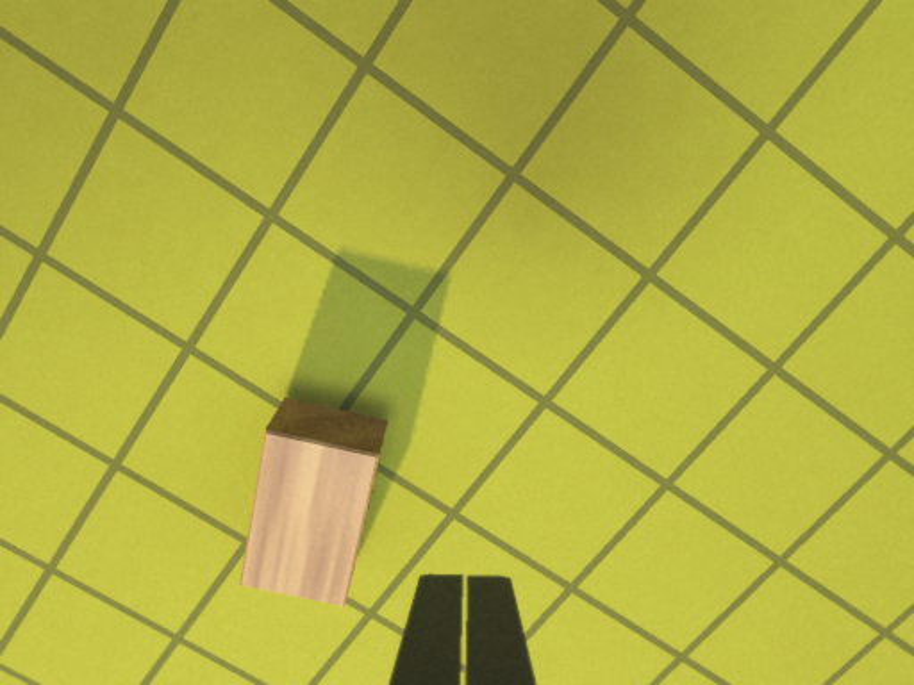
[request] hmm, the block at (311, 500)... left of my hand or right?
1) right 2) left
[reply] 2)
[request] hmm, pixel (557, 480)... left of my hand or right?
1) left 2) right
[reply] 2)
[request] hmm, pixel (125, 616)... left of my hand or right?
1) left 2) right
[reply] 1)
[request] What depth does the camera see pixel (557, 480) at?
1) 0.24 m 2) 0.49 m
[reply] 1)
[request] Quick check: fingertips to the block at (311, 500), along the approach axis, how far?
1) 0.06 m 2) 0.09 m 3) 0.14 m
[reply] 2)
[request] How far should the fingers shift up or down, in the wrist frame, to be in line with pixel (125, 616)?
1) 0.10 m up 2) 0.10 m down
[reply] 2)
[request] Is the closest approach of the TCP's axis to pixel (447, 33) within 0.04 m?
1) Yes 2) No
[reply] 2)
